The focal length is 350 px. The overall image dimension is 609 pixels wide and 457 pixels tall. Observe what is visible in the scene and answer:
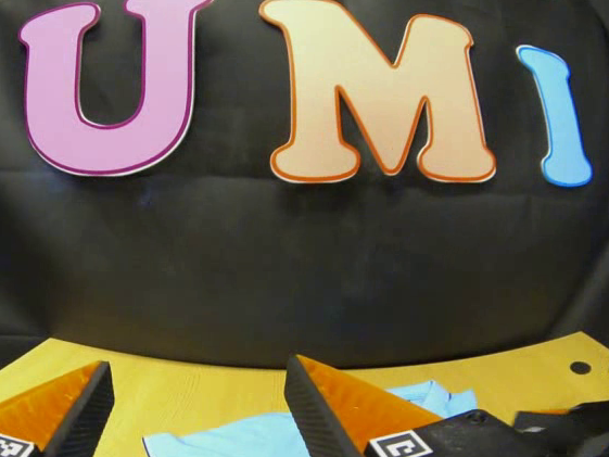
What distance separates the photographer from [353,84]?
416 mm

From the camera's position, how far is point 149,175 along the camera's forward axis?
0.40 meters

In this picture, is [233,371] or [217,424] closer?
[217,424]

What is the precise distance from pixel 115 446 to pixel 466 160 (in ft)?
1.91

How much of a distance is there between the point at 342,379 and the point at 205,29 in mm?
468

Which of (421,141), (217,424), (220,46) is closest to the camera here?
(217,424)

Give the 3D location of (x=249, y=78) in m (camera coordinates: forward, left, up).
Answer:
(0.400, 0.060, 0.215)

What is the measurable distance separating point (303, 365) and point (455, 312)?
1.378 ft

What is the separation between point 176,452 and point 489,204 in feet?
1.72

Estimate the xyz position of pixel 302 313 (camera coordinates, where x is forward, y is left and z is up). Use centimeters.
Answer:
(46.6, -0.1, -13.1)

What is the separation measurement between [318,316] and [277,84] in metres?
0.35

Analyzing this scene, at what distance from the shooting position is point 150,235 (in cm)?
41.6

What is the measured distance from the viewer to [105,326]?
17.33 inches

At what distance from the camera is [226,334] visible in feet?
1.52

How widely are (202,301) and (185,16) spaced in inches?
17.27

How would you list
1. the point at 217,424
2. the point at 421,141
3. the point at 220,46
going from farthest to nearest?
the point at 421,141 → the point at 220,46 → the point at 217,424

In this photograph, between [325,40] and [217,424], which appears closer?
[217,424]

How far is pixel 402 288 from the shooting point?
47.4 centimetres

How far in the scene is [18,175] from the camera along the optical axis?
1.221ft

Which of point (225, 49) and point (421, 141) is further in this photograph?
point (421, 141)

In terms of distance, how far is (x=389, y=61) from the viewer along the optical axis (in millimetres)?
420

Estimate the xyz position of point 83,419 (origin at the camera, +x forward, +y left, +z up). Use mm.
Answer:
(82, 67, -75)

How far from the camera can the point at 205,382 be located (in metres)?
0.42
